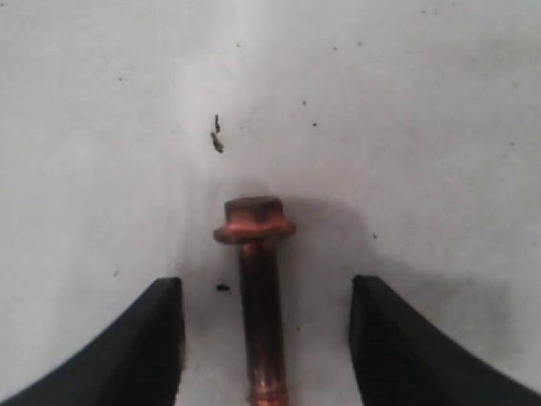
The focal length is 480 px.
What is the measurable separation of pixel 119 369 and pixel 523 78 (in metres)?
0.12

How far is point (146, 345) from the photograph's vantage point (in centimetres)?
8.8

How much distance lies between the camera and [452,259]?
5.16 inches

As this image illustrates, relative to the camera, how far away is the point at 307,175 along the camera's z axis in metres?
0.13

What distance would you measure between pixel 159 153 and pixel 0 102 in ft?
0.16

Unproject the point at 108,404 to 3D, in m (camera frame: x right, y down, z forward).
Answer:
(-0.023, 0.028, 0.068)

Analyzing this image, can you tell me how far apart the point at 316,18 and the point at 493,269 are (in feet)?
0.27

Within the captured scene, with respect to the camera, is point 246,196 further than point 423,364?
Yes

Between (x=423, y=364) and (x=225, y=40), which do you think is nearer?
(x=423, y=364)

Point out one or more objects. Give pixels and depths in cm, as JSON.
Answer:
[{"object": "copper bolt", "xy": [263, 309], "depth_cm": 12.5}]

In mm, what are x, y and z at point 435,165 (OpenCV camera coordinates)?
(45, -10, 130)

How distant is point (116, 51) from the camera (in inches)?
5.21

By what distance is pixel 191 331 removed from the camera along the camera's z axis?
13.5cm

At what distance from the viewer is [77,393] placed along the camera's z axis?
7.0 cm

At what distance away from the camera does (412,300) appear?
0.13 metres

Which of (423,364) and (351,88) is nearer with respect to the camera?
(423,364)

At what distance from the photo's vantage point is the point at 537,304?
0.13 metres

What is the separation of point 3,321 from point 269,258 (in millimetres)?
79
